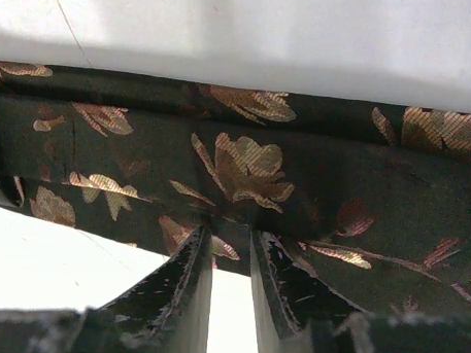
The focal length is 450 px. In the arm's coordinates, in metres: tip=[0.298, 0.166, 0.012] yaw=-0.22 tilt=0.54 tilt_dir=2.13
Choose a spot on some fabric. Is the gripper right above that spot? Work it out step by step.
Fabric: pixel (417, 201)
Where the gripper would land: (229, 235)
Offset right in the picture ~ 0.054 m
Offset up in the picture ~ 0.028 m
Picture right, in the arm's axes = (cos(yaw), sin(yaw)) = (cos(-0.22), sin(-0.22)) = (0.976, -0.218)
Picture up, in the arm's axes = (-sin(yaw), cos(yaw)) = (0.218, 0.976)
Move = offset right * picture right + offset up * picture up = 0.054 * (0.976, -0.218) + 0.028 * (0.218, 0.976) = (0.059, 0.016) m
New position = tip + move = (0.298, 0.166) + (0.059, 0.016) = (0.357, 0.182) m
Distance to move = sqrt(0.059**2 + 0.016**2) = 0.061 m
Lined up (within 0.02 m)? 0.061 >= 0.02, so no
